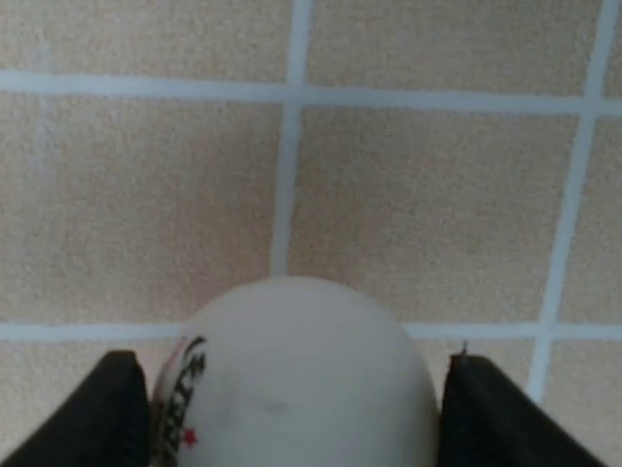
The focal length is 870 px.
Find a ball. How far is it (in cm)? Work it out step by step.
Location: (296, 411)
Endpoints: (153, 408), (438, 408)
Size in the image = 438 - 153 = 285 px
True size ≈ 3.6 cm
Distance from the camera = focal length · true size / size in the image = 870 · 3.6 / 285 = 11.0 cm
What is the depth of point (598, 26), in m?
0.136
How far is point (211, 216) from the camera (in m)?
0.136
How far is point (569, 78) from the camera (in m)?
0.138
